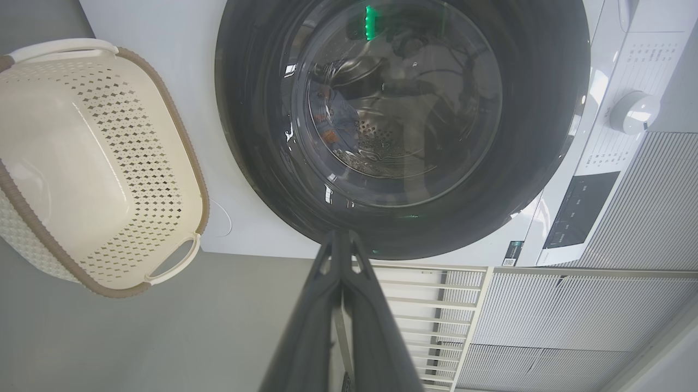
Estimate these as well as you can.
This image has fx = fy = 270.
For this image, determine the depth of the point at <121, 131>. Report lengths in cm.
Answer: Around 39.4 centimetres.
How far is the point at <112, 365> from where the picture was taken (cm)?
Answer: Around 39.8 centimetres.
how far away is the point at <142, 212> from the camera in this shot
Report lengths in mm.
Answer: Around 441 millimetres.
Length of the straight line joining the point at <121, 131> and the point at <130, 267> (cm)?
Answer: Around 20.9 centimetres.
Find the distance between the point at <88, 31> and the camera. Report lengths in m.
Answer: Around 0.366 metres.
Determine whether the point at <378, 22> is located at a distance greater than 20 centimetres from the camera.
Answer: Yes.
